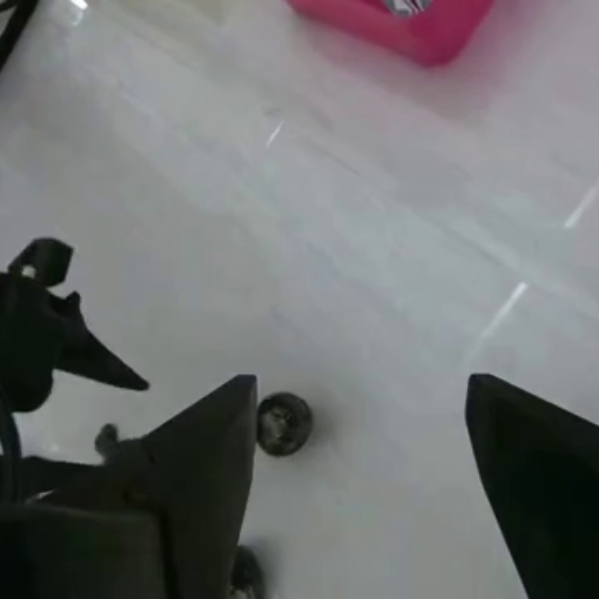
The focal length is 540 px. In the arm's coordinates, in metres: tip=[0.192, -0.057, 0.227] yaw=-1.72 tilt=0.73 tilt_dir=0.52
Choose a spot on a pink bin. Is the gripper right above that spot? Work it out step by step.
Pink bin: at (426, 35)
Where the gripper would land: (526, 402)
Offset right in the picture ≈ -0.036 m
Offset up in the picture ≈ 0.227 m
Picture right, in the arm's axes = (cos(yaw), sin(yaw)) = (cos(-1.72), sin(-1.72)) = (-0.149, -0.989)
Picture up, in the arm's axes = (-sin(yaw), cos(yaw)) = (0.989, -0.149)
Move = offset right · picture right + offset up · picture up = -0.036 · (-0.149, -0.989) + 0.227 · (0.989, -0.149) = (0.230, 0.002) m
New position = tip + move = (0.192, -0.057) + (0.230, 0.002) = (0.422, -0.055) m
Length of the move = √(0.230² + 0.002²) = 0.230 m
Lined up (within 0.02 m)? 0.230 ≥ 0.02, so no
